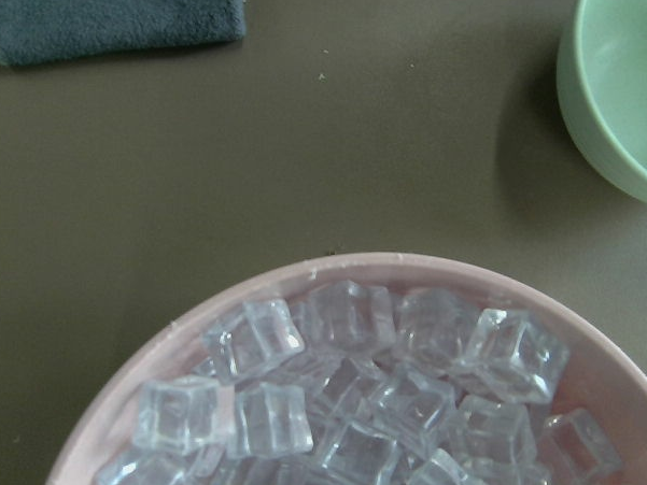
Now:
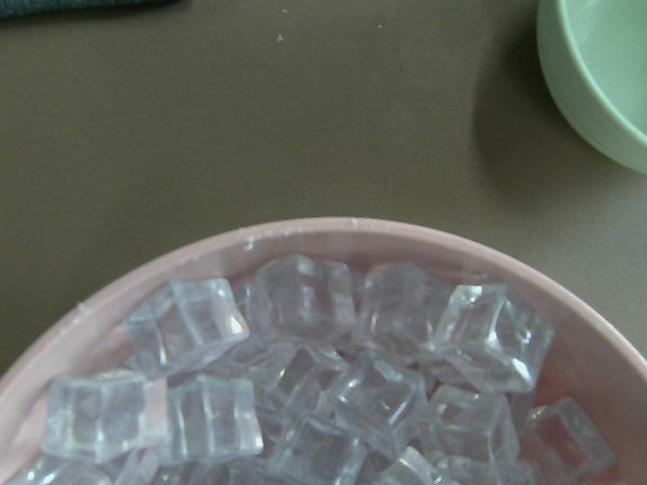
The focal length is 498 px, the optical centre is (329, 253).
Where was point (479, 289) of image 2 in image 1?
[504, 313]
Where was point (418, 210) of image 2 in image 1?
[444, 233]
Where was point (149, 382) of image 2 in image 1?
[221, 388]
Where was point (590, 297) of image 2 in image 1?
[603, 316]
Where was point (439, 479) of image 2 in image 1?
[466, 477]
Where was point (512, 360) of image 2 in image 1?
[533, 376]
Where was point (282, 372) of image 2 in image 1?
[327, 380]
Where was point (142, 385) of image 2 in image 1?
[216, 390]
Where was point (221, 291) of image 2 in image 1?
[279, 310]
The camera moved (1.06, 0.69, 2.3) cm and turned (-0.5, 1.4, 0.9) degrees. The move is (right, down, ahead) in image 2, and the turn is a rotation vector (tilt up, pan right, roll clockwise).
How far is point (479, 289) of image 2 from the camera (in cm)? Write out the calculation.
Same point in image 1: (504, 313)
Lens distortion: small
Corrected for the turn = (504, 313) rotated by (0.5, -1.4, -0.9) degrees = (491, 305)
Parallax in y = 305 − 289 = 16 px
Pixels from centre = 305 − 253 = 52 px
Depth = (focal length × move down − pixels from centre × move ahead) ÷ parallax = (498 × 0.69 − 52 × 2.3) ÷ 16 = (343.62 − 119.6) ÷ 16 = 224.02 ÷ 16 = 14.0 cm
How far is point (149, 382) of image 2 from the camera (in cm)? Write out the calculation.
Same point in image 1: (221, 388)
Lens distortion: small
Corrected for the turn = (221, 388) rotated by (0.5, -1.4, -0.9) degrees = (211, 386)
Parallax in x = 211 − 149 = 62 px
Pixels from centre = 211 − 329 = -118 px
Depth = (focal length × move right − pixels from centre × move ahead) ÷ parallax = (498 × 1.06 − (-118) × 2.3) ÷ 62 = (527.88 − (-271.4)) ÷ 62 = 799.28 ÷ 62 = 12.9 cm
